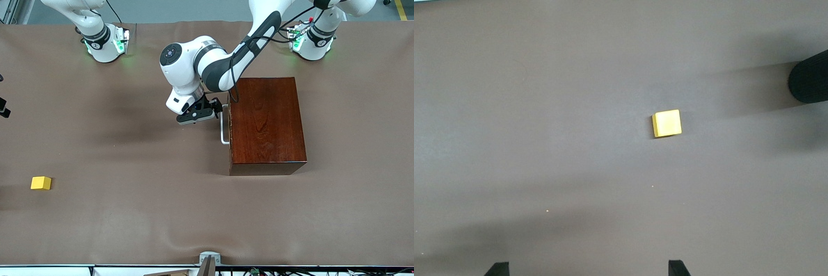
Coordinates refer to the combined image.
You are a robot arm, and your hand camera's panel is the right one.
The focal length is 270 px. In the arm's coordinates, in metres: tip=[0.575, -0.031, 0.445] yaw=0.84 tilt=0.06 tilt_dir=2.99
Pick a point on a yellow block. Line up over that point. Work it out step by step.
Yellow block: at (668, 123)
Where the gripper would land: (606, 181)
Gap right in the image ≈ 0.129 m
Gap up in the image ≈ 0.123 m
Image right, in the arm's axes = (cos(yaw), sin(yaw)) = (cos(0.84), sin(0.84)) = (0.667, 0.745)
Image up, in the arm's axes = (-sin(yaw), cos(yaw)) = (-0.745, 0.667)
Move = gap right × image right + gap up × image up = 0.129 × (0.667, 0.745) + 0.123 × (-0.745, 0.667) = (-0.006, 0.178) m
Goal = tip + move = (0.575, -0.031) + (-0.006, 0.178) = (0.569, 0.147) m
Length of the move = √((-0.006)² + 0.178²) = 0.178 m
Already lined up (within 0.02 m)? 0.178 ≥ 0.02, so no
